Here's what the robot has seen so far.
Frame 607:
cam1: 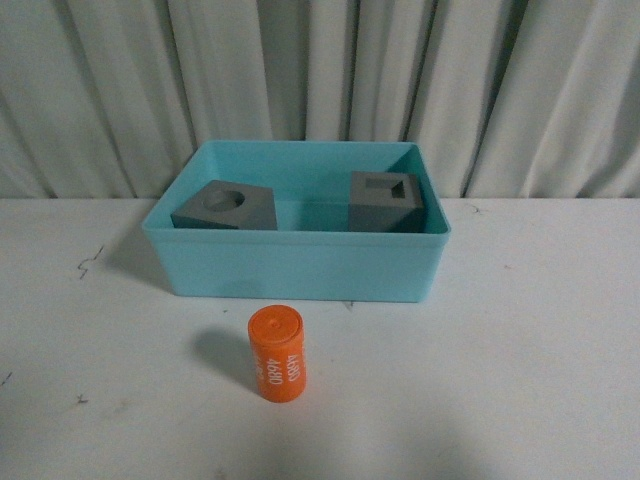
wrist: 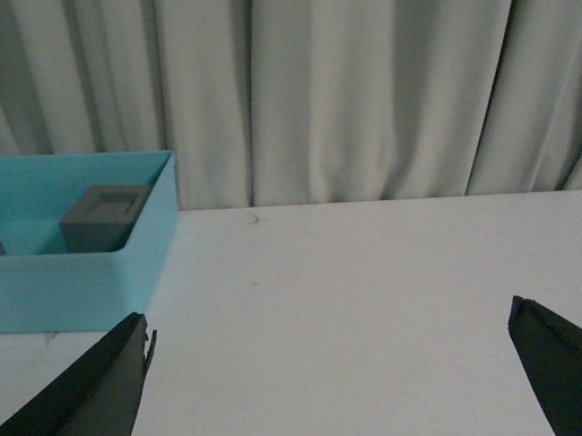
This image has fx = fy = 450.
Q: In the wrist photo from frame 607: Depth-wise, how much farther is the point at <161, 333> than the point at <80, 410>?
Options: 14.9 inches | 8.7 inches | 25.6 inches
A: 14.9 inches
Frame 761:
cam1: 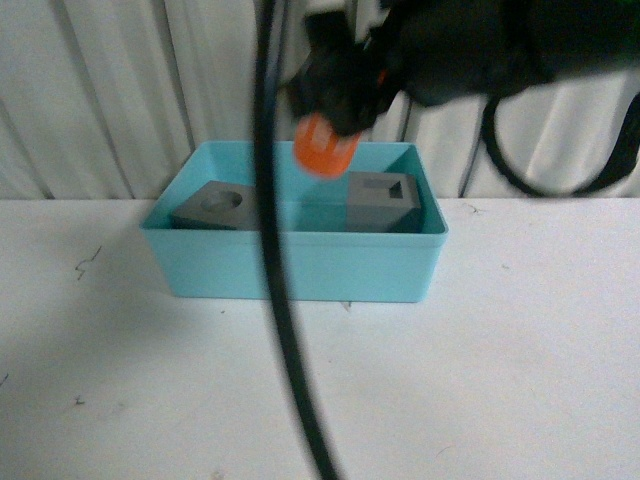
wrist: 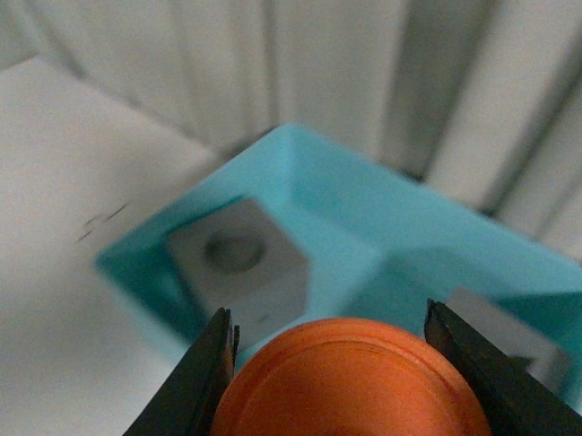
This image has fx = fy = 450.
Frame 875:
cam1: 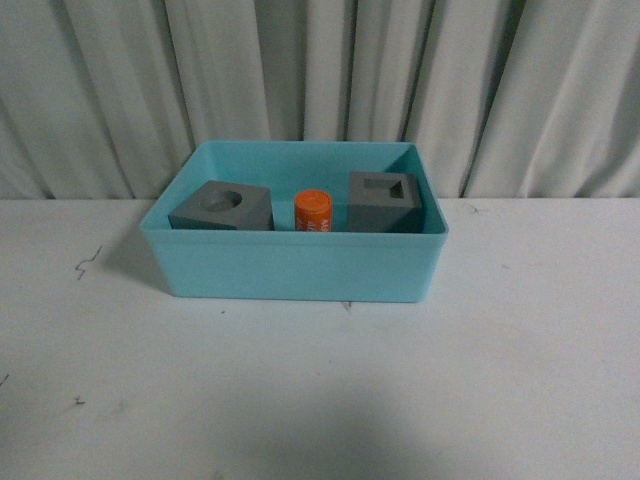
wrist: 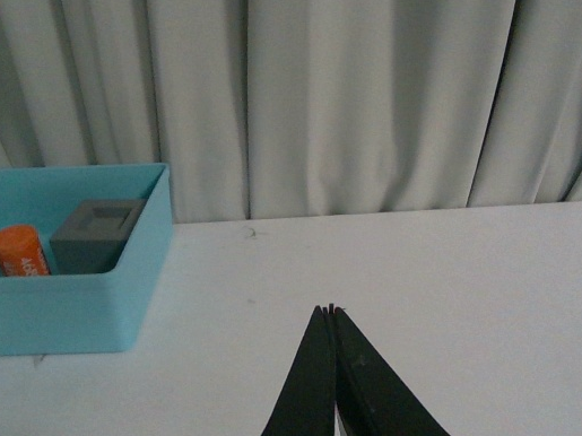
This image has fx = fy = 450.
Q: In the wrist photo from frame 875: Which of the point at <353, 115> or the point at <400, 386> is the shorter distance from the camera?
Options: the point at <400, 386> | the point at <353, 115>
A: the point at <400, 386>
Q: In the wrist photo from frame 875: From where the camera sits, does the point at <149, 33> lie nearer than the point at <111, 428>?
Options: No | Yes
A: No
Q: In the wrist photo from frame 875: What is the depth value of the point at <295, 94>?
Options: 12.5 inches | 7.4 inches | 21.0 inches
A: 21.0 inches
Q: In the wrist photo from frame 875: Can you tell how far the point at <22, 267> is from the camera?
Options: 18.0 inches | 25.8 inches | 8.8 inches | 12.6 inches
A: 18.0 inches
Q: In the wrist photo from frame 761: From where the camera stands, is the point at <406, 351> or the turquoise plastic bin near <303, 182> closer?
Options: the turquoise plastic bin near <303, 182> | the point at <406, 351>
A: the point at <406, 351>
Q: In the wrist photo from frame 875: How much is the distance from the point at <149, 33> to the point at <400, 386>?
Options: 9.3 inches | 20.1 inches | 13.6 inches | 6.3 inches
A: 20.1 inches
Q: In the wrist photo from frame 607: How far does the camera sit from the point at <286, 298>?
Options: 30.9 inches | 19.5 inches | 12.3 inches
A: 19.5 inches
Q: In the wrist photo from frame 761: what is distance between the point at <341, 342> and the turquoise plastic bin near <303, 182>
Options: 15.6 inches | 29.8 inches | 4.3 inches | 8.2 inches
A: 15.6 inches
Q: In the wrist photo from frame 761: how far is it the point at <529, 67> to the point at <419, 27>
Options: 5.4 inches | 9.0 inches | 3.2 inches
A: 3.2 inches
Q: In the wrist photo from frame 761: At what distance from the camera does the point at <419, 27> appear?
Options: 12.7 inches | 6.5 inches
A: 12.7 inches
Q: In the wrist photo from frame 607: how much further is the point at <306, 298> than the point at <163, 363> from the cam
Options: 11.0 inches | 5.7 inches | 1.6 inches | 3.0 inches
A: 3.0 inches
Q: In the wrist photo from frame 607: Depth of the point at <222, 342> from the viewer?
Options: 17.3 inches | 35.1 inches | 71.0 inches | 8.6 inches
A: 17.3 inches
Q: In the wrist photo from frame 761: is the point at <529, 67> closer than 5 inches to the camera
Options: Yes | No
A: No
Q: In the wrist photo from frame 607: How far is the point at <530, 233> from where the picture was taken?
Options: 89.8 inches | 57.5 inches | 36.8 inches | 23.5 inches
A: 23.5 inches
